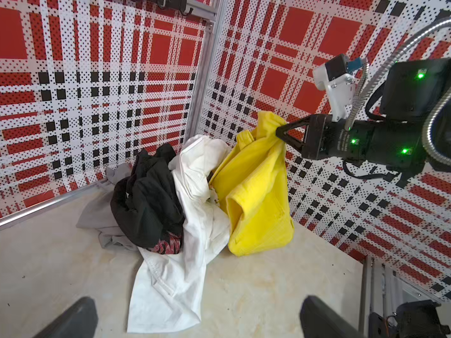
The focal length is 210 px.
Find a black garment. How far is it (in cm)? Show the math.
Location: (146, 206)
Edge pixels: (111, 206), (177, 197)
Size in pixels = sqrt((177 - 111)^2 + (206 - 197)^2) = 67 px
True size: about 13.5 cm
Distance from the camera = focal length * true size / size in pixels = 210 * 13.5 / 67 = 42.3 cm
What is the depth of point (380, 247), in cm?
63.6
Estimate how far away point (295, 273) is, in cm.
55.4
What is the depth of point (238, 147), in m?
0.47
